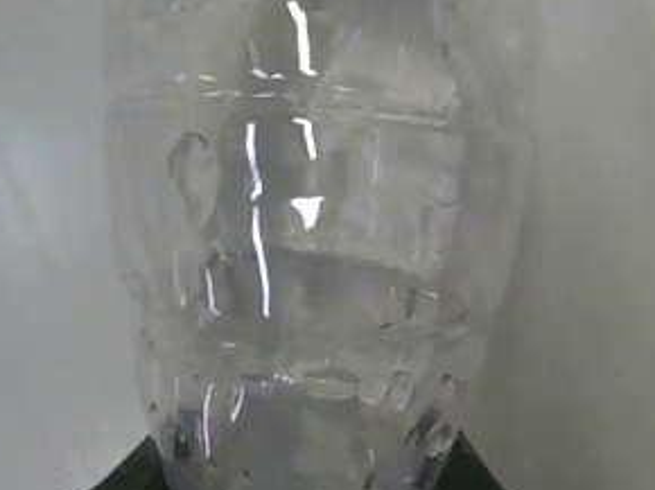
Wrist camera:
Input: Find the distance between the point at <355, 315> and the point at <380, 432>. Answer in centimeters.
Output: 1.6 centimeters.
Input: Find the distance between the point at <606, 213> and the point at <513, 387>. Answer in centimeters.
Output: 3.9 centimeters.
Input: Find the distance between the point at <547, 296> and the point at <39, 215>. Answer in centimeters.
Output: 10.3 centimeters.
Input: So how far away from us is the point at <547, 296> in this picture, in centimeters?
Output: 17.4 centimeters.
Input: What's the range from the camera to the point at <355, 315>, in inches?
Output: 4.6 inches.
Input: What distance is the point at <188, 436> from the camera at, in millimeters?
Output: 122 millimeters.
